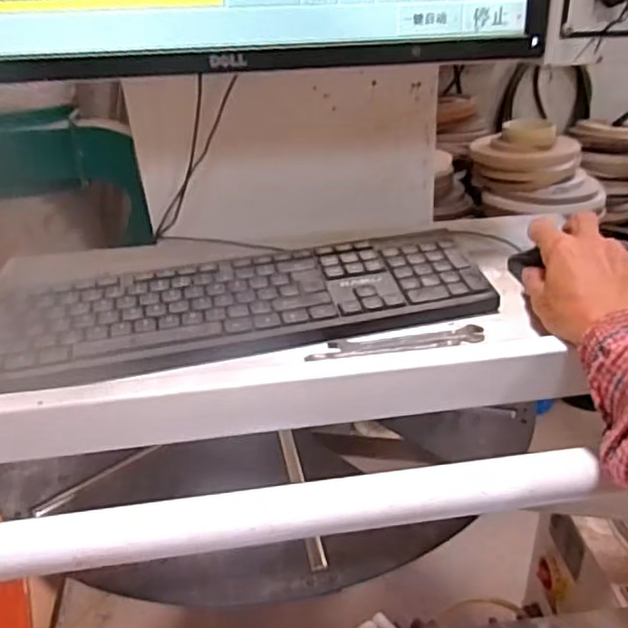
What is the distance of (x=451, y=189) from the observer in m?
1.836

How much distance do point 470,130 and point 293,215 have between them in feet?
5.036

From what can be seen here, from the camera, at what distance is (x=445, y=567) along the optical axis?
1481mm

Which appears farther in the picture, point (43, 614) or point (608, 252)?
point (43, 614)

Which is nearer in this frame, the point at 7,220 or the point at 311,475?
the point at 311,475

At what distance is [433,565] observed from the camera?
1.491m

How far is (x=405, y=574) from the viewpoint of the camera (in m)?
1.518

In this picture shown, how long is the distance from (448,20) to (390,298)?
8.67 inches

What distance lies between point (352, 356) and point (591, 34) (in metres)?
0.323

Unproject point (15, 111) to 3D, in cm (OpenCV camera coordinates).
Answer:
(-76.7, -51.7, 178.0)

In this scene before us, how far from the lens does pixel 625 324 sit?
0.416 meters

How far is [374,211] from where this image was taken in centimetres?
68.3

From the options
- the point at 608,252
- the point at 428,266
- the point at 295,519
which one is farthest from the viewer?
the point at 428,266

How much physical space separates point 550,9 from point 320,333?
315mm

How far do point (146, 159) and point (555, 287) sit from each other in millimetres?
397

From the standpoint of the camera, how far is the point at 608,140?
1987 millimetres

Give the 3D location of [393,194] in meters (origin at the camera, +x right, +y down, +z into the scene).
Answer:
(0.085, -0.123, 0.675)

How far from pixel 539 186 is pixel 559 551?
3.343ft

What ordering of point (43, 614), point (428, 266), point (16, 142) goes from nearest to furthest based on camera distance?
point (428, 266) < point (43, 614) < point (16, 142)

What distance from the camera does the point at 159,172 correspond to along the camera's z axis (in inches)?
25.18

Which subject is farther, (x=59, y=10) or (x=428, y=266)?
(x=428, y=266)

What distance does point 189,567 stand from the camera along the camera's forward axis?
62.6 centimetres

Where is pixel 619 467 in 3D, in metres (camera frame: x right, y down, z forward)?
(0.193, 0.096, 0.379)
